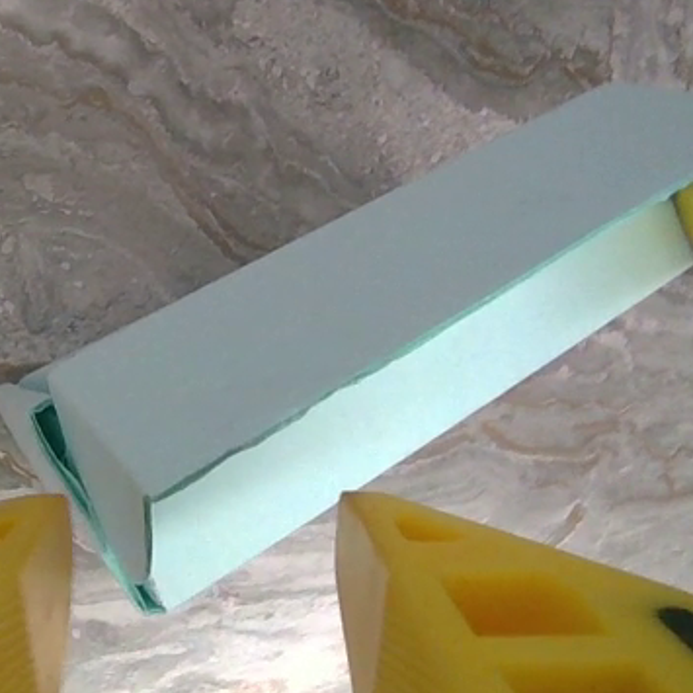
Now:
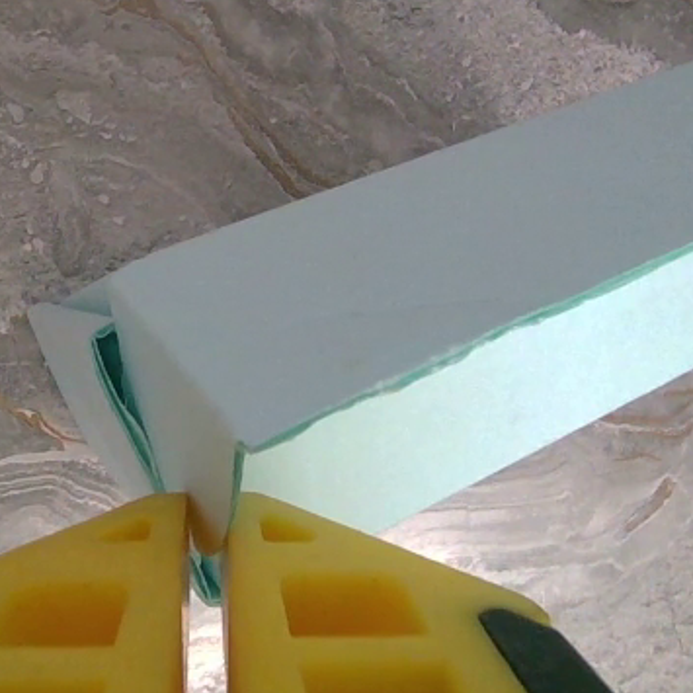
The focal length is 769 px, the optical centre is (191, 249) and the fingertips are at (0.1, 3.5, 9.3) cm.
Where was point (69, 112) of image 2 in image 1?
[34, 192]
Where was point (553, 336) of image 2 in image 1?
[386, 380]
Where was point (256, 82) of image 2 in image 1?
[197, 162]
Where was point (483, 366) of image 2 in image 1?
[332, 410]
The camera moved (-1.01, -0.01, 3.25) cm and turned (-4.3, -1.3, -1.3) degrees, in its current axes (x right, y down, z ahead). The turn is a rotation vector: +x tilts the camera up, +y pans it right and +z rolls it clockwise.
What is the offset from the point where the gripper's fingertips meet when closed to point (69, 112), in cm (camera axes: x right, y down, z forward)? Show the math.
Match in image 1: (34, 192)
Lens distortion: small
With the camera's turn undone = (34, 192) rotated by (4.3, 1.3, 1.3) degrees = (53, 131)
Disparity in y = 131 − 112 = 19 px
Pixels from centre = 131 − 249 = -118 px
Depth = (focal length × move down − pixels from centre × move ahead) / disparity = (769 × (-0.01) − (-118) × 3.25) / 19 = (-7.69 − (-383.5)) / 19 = 375.81 / 19 = 19.8 cm
Right of the camera = (x − centre x) × depth / focal length = (69 − 191) × 19.8 / 769 = -3.1 cm
Down from the camera = (y − centre y) × depth / focal length = (112 − 249) × 19.8 / 769 = -3.5 cm
Offset = (right, down, depth) − fingertips = (-3.1, -3.5, 19.8) − (0.1, 3.5, 9.3) = (-3.2, -7.0, 10.5) cm
Between the fingers? no
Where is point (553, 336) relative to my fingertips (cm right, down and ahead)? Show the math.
Match in image 1: (386, 380)
Lens distortion: small
With the camera's turn undone = (386, 380) rotated by (4.3, 1.3, 1.3) degrees = (400, 326)
Disparity in x = 400 − 553 = -153 px
Pixels from centre = 400 − 191 = 209 px
Depth = (focal length × move right − pixels from centre × move ahead) / disparity = (769 × (-1.01) − 209 × 3.25) / (-153) = (-776.69 − 679.25) / (-153) = -1455.94 / (-153) = 9.5 cm
Right of the camera = (x − centre x) × depth / focal length = (553 − 191) × 9.5 / 769 = 4.5 cm
Down from the camera = (y − centre y) × depth / focal length = (336 − 249) × 9.5 / 769 = 1.1 cm
Offset = (right, down, depth) − fingertips = (4.5, 1.1, 9.5) − (0.1, 3.5, 9.3) = (4.4, -2.4, 0.2) cm
Between the fingers? no
